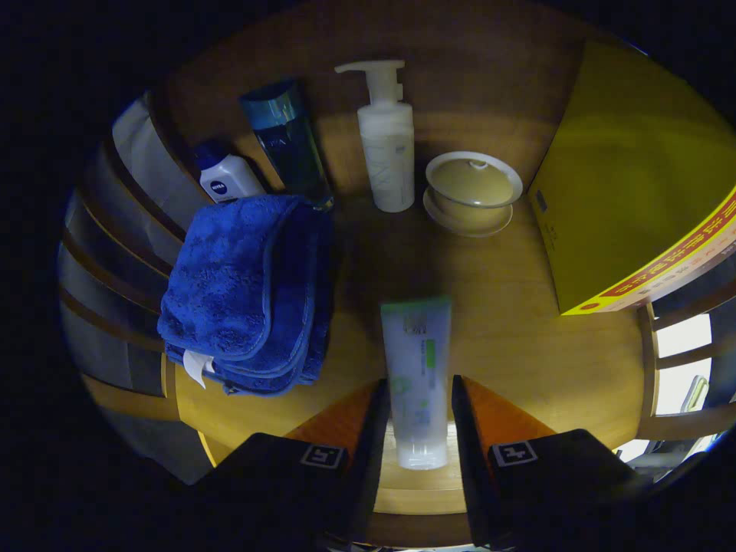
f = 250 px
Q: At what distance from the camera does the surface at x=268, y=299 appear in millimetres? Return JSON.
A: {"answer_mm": 162}
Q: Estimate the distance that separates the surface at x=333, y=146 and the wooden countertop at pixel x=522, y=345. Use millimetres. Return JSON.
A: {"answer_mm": 297}
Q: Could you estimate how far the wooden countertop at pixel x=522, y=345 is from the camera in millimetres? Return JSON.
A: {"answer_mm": 183}
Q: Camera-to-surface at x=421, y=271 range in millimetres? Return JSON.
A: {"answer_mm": 235}
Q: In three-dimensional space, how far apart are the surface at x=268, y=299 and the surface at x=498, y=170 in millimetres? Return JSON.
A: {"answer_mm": 230}
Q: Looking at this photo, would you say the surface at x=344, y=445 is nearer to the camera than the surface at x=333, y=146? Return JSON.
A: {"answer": true}
